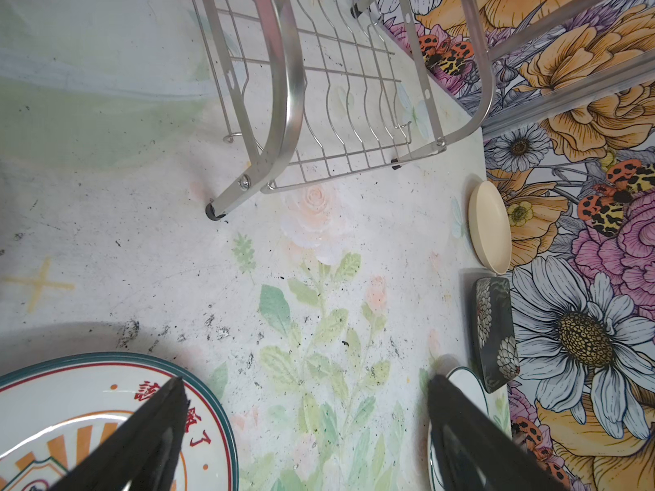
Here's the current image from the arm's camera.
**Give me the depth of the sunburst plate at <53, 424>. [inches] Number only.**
6.2

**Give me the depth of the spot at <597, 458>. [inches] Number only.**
23.8

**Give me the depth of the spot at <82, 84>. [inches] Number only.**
7.3

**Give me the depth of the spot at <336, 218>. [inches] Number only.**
13.6

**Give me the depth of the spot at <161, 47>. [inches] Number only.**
8.8

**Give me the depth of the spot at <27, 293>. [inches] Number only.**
6.2

